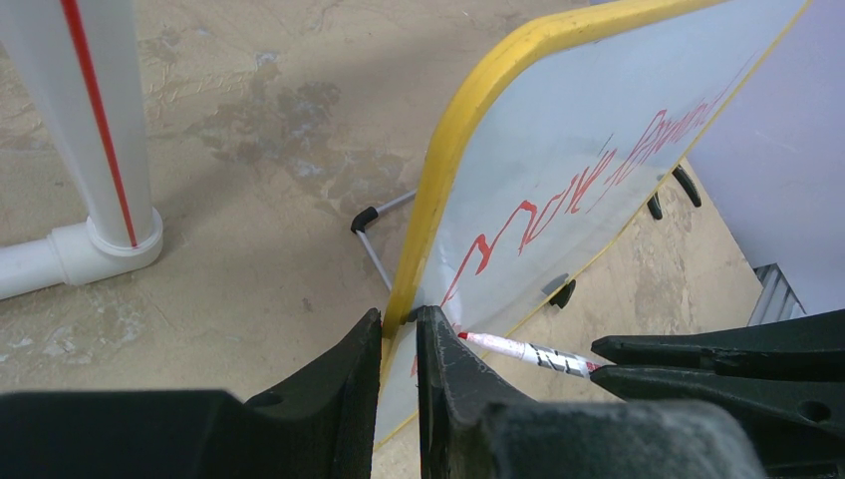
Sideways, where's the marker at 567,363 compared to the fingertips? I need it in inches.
right: 3.0 in

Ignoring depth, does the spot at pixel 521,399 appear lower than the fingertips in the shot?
yes

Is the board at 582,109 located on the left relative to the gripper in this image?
no

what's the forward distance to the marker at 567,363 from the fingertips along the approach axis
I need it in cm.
1.4 cm

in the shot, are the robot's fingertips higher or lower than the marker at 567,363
higher

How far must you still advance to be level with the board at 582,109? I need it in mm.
35 mm

